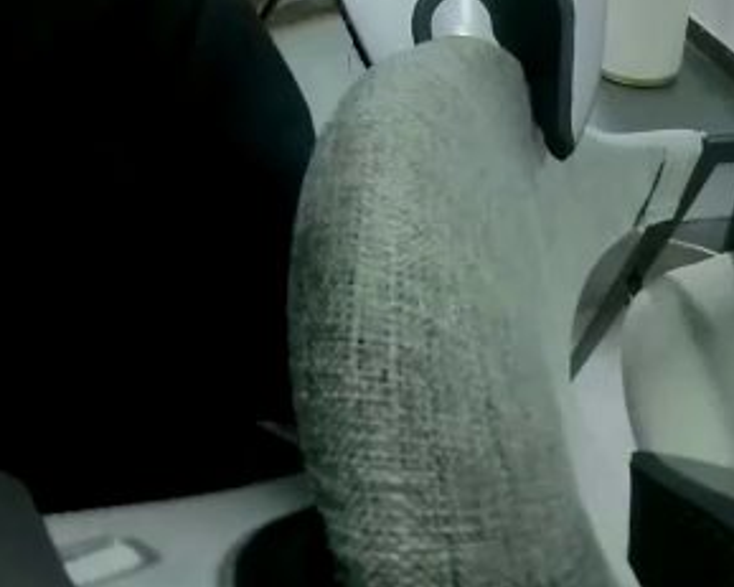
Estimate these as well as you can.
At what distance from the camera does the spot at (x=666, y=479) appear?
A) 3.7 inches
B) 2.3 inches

B)

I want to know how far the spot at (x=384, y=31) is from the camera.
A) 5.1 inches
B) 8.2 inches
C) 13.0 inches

A)

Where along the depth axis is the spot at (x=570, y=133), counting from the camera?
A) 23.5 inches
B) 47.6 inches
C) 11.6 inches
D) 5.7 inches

D)

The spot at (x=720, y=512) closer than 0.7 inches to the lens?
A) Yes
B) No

B)

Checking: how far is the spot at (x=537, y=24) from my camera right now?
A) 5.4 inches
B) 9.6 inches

A)

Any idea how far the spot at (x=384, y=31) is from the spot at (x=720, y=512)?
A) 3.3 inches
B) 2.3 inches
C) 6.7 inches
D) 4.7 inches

C)

